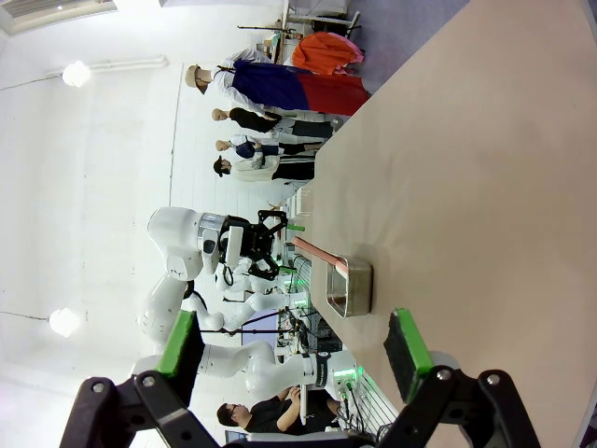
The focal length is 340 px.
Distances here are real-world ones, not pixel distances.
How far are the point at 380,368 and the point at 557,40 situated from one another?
59.4 cm

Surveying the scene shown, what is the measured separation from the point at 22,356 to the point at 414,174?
559.1 centimetres

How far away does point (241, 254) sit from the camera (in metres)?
0.679

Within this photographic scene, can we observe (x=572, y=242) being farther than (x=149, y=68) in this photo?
No

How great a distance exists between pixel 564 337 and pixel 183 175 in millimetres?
4653

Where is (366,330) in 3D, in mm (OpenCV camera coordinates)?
(140, 217, 691)

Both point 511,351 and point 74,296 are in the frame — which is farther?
point 74,296

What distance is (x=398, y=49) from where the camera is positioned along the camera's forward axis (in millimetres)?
2366

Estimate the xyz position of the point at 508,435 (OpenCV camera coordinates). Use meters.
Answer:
(0.056, 0.055, 0.066)

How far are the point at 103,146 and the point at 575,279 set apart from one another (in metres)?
5.055

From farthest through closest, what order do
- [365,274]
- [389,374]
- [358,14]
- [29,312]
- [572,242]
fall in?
[29,312], [358,14], [365,274], [389,374], [572,242]

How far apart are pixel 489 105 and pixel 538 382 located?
0.292 metres

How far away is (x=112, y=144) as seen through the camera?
4134 mm

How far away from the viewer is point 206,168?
4.514 meters

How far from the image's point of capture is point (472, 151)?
35.8cm

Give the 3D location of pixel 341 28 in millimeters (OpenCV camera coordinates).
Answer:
(499, -2416, 3572)

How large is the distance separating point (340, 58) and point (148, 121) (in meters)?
2.839

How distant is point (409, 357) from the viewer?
10.7cm

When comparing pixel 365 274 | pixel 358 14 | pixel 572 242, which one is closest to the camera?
pixel 572 242

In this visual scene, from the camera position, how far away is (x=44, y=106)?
3828mm

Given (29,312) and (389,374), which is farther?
(29,312)

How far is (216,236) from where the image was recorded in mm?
668

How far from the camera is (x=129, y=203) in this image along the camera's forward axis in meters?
4.172
